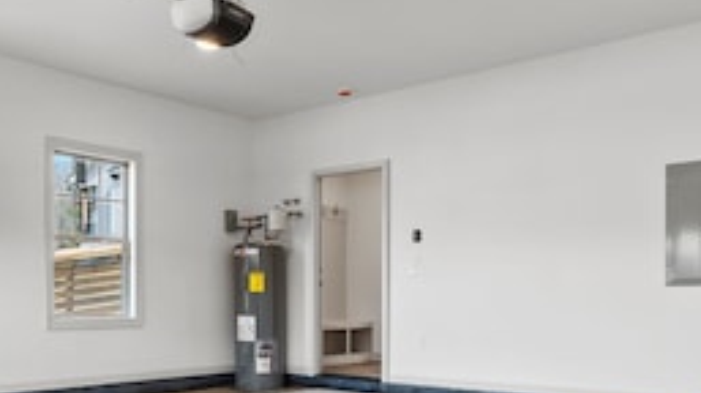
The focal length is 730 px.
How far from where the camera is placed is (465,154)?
7.15 meters

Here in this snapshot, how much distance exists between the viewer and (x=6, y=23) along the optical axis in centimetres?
533

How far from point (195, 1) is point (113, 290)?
13.3 feet

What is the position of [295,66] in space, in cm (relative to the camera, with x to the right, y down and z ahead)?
(-54, -112, 671)

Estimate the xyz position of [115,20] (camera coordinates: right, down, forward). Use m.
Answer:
(-1.77, -1.29, 5.40)

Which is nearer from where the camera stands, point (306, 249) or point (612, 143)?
point (612, 143)

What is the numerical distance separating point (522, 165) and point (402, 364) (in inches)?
86.1

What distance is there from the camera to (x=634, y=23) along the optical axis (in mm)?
6165

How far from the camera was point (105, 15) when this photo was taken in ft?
17.3

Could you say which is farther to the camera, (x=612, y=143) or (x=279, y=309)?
(x=279, y=309)

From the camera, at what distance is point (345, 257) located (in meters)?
9.79

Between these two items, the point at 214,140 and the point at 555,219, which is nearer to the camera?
the point at 555,219

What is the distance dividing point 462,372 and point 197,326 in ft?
9.09

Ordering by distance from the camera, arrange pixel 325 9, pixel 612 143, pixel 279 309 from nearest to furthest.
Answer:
pixel 325 9 → pixel 612 143 → pixel 279 309

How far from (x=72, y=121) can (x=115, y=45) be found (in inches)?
40.9

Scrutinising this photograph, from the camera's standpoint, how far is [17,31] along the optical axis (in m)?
5.50

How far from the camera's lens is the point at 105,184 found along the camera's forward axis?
23.0ft

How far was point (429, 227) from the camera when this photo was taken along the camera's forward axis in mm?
7251

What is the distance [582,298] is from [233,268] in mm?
3602

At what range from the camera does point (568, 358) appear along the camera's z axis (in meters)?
6.40

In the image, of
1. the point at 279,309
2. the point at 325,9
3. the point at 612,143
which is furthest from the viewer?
the point at 279,309

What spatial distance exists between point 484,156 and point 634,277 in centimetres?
167

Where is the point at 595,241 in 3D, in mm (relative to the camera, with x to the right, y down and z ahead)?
(1957, 418, 6408)
